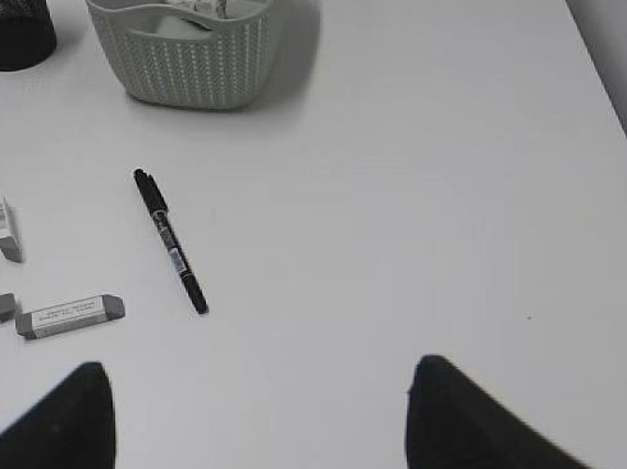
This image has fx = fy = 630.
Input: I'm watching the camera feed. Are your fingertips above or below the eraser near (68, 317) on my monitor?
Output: Below.
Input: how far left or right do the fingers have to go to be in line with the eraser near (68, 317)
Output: Left: 4.6 inches.
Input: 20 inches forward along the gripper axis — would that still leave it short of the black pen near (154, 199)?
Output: No.
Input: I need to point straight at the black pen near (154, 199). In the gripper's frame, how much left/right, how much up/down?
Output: Left: 2.9 inches and down: 2.6 inches.
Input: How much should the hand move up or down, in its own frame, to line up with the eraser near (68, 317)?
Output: Down: 4.5 inches.
